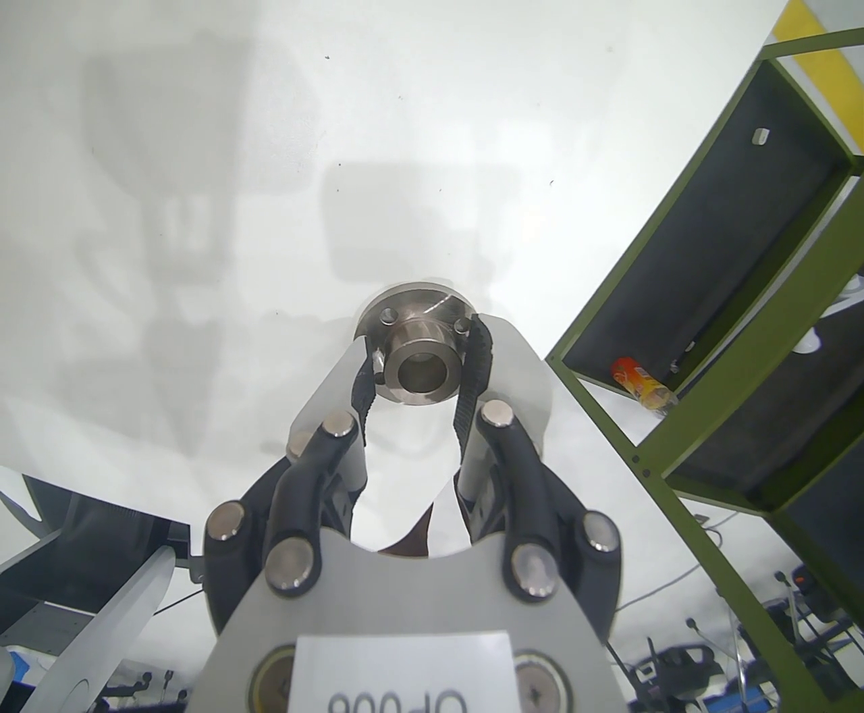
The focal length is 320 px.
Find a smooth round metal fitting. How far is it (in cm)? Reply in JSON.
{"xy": [415, 327], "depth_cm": 11.2}
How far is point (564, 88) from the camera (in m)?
0.098
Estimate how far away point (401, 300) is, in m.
0.127
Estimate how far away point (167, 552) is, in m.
0.633
